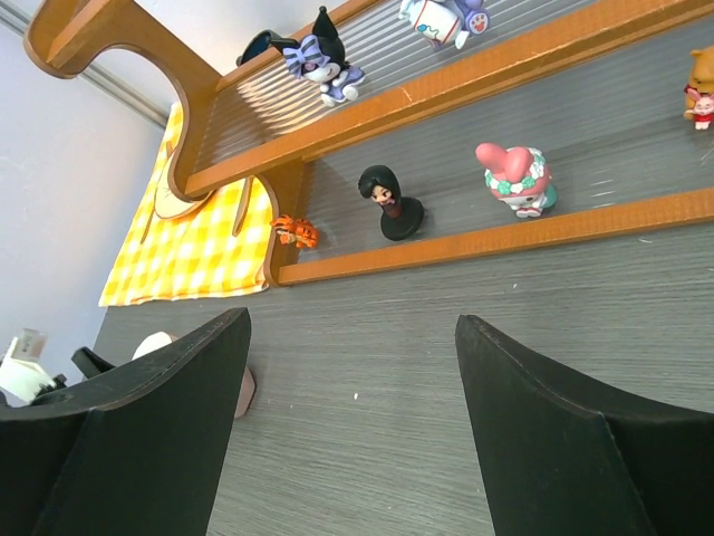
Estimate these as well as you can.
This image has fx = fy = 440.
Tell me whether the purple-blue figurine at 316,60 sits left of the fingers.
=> Yep.
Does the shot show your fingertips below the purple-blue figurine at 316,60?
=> Yep.
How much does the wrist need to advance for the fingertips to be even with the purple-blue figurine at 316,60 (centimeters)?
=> 19.8 cm.
